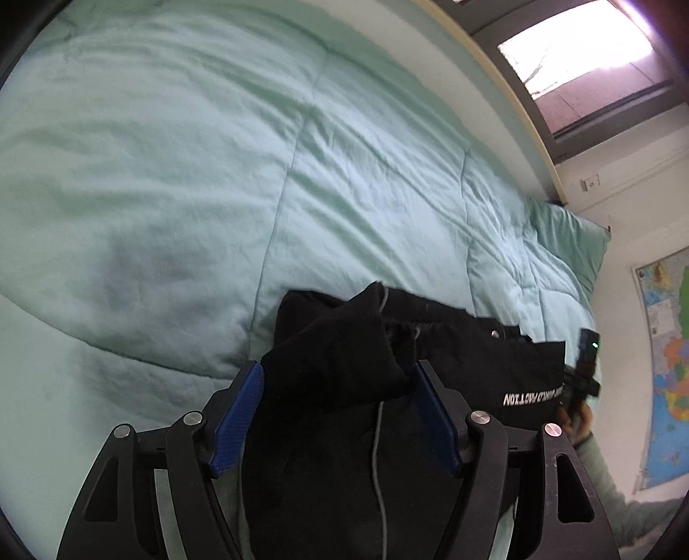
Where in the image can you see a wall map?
(667, 366)

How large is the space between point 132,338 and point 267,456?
0.111 metres

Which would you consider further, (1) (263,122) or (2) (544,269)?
(2) (544,269)

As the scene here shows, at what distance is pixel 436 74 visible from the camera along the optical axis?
429 mm

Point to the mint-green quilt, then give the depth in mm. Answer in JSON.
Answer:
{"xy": [215, 172], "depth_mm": 180}

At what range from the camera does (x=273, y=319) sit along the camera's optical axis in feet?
0.630

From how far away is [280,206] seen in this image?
0.216 meters

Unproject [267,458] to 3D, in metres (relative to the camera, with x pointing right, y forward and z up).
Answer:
(-0.045, 0.142, -0.105)

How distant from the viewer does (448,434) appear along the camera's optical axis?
6.9cm

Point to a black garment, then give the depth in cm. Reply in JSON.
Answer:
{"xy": [353, 387], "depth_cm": 12.0}

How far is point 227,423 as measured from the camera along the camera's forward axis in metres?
0.072

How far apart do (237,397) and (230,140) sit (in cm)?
21.4

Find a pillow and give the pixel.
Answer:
(568, 237)

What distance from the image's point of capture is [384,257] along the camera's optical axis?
0.282 m

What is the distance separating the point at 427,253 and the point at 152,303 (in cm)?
31.7

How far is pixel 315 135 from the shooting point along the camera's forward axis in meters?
0.264

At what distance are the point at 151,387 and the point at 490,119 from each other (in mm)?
833

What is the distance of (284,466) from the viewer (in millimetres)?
142

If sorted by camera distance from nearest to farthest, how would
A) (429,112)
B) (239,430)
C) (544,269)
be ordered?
(239,430) < (429,112) < (544,269)

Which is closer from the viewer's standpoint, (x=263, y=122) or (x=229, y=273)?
(x=229, y=273)

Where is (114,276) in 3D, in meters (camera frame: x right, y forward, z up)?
(-0.139, 0.121, 0.011)

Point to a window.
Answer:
[572,64]
